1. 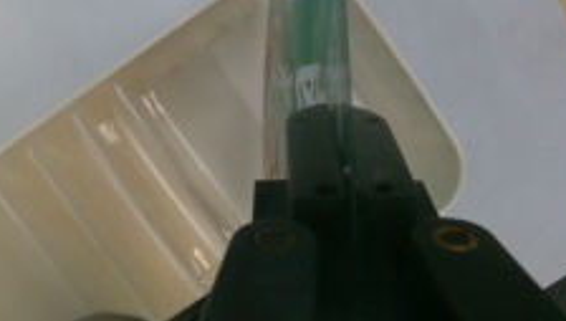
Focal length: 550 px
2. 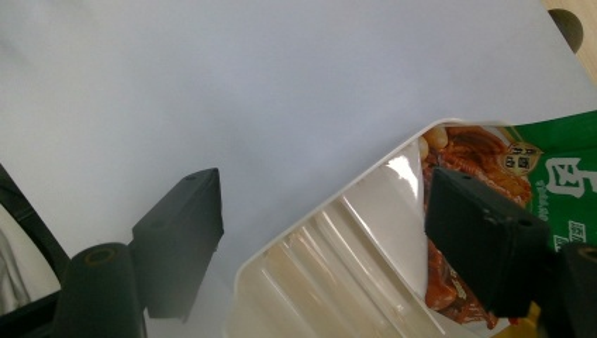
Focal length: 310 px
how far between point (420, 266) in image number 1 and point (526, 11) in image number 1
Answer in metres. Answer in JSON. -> {"estimate_m": 0.301}
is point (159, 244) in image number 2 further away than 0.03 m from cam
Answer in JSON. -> {"estimate": true}
